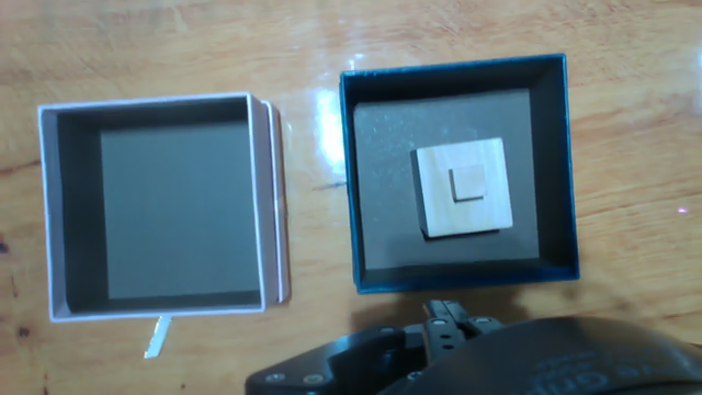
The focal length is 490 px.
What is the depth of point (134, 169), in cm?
40.5
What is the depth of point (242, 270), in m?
0.404
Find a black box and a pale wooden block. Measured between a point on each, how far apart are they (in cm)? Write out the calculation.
Black box: at (412, 108), depth ≈ 39.6 cm
Pale wooden block: at (464, 204), depth ≈ 33.5 cm
Offset across the image ≈ 8.2 cm
Depth offset = 39.6 - 33.5 = 6.1 cm
Distance = √(offset across the image² + depth offset²) = √(8.2² + 6.1²) = 10.2 cm
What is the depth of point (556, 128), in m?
0.341
